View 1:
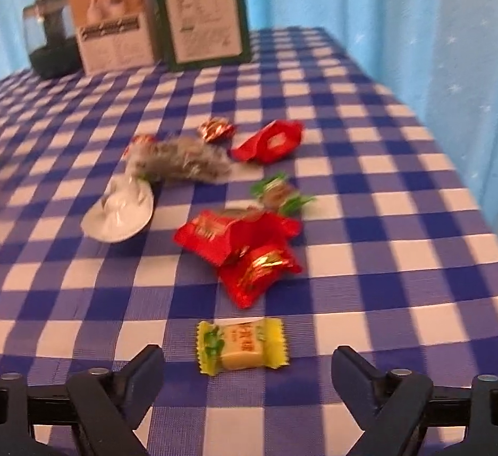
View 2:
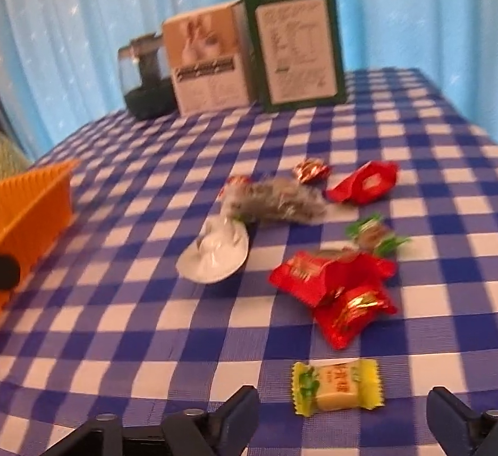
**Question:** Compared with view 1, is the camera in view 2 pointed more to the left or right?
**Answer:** Left

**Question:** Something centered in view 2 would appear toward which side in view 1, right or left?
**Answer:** Left

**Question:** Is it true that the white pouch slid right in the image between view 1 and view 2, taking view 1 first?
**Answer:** Yes

